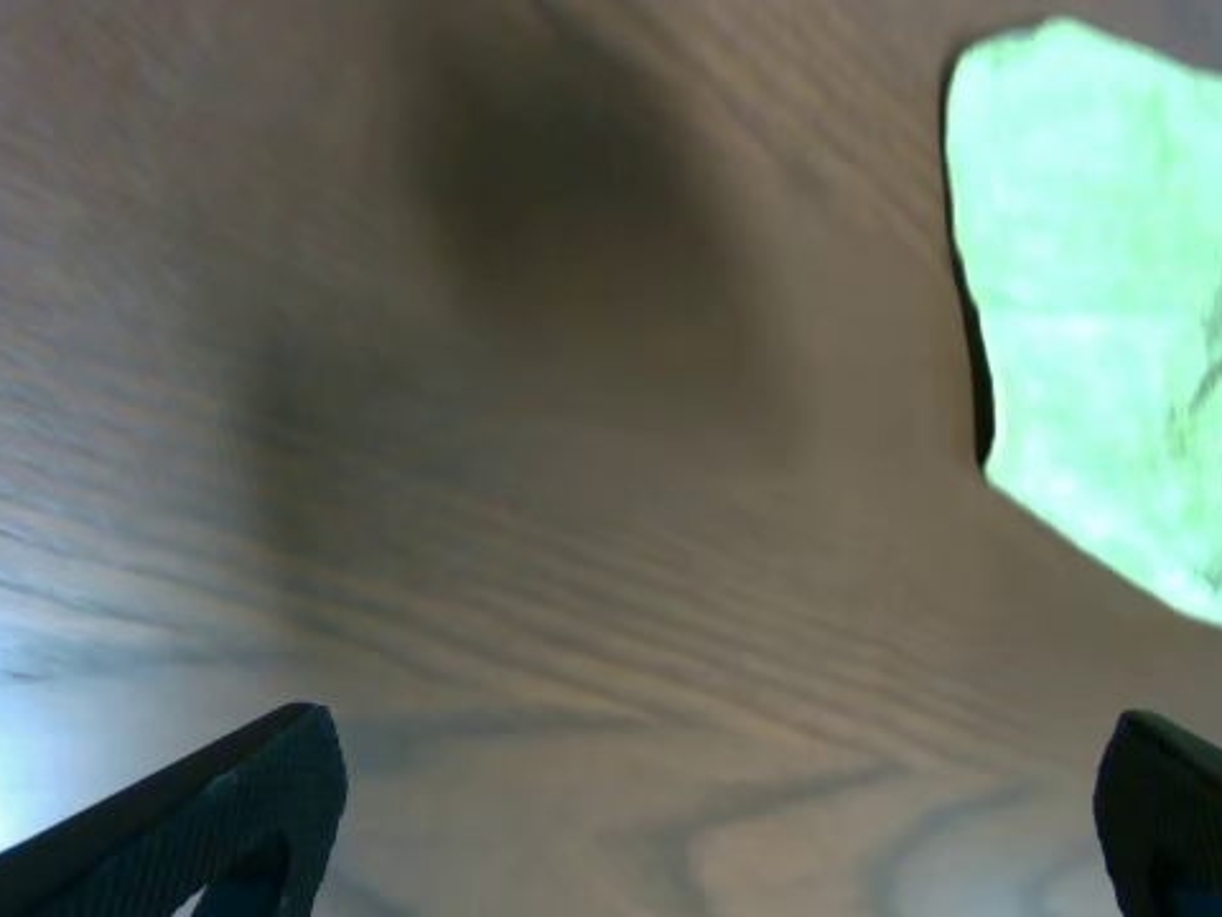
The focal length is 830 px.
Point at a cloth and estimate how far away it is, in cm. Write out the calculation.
Position in the image: (1149, 174)
Edge pixels: (1121, 572), (1155, 54)
Size in the image = sqrt((1155 - 1121)^2 + (572 - 54)^2) = 519 px
Actual size ≈ 25.1 cm
Distance = focal length * actual size / size in the image = 830 * 25.1 / 519 = 40.1 cm
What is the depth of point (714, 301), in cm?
26.2
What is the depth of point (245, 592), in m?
0.193
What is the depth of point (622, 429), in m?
0.245
